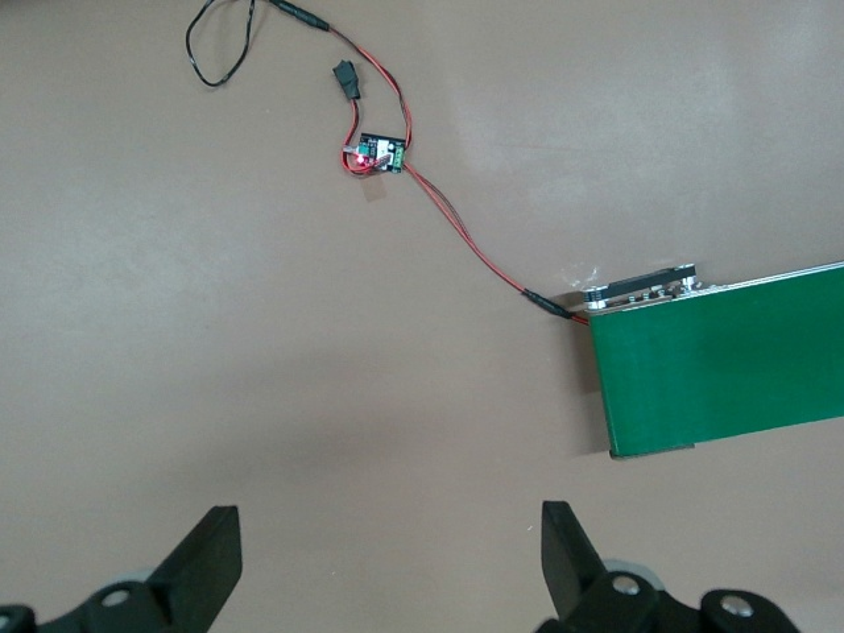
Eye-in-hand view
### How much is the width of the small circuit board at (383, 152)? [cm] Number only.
3

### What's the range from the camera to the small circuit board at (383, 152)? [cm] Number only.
54

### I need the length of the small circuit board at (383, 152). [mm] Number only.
49

